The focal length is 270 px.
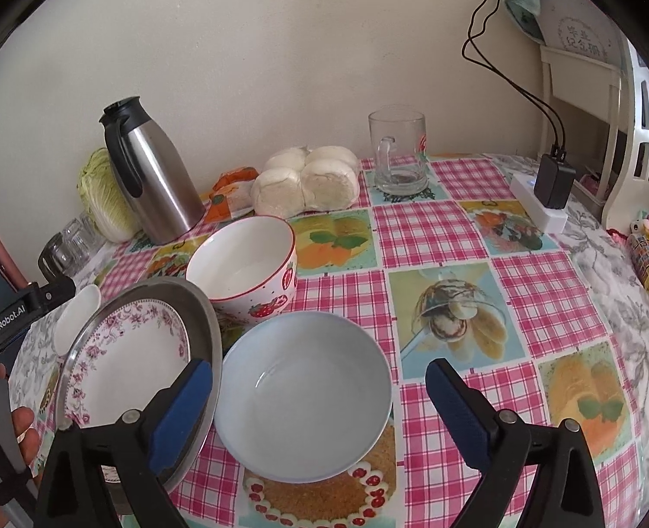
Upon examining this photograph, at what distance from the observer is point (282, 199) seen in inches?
13.66

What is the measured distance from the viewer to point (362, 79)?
1.360 feet

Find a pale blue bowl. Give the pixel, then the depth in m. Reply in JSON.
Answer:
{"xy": [305, 395], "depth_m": 0.167}

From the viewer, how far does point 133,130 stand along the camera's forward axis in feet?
0.98

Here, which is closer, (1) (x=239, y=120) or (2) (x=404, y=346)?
(2) (x=404, y=346)

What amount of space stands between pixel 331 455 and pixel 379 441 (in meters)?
0.05

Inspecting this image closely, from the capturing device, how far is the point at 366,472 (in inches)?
5.48

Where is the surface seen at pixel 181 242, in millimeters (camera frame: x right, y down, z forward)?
(-243, -41, 407)

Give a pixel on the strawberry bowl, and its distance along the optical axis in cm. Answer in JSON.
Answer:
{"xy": [245, 265], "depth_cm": 29.9}

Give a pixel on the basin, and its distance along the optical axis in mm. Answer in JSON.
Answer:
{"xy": [206, 300], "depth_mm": 201}

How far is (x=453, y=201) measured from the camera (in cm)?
34.0

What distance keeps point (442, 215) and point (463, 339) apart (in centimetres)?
17.7

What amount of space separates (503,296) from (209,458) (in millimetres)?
306

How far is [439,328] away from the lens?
211 millimetres

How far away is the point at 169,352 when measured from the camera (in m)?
0.20

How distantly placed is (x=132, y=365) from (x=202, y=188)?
18.36 inches

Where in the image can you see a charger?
(543,196)

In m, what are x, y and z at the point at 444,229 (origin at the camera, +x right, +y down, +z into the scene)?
(0.144, -0.043, 0.295)

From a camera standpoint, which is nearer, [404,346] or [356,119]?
[404,346]

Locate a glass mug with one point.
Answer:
(398,153)

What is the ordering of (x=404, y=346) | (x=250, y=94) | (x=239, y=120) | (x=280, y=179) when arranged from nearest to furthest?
(x=404, y=346), (x=280, y=179), (x=250, y=94), (x=239, y=120)

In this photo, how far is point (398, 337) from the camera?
0.703 feet
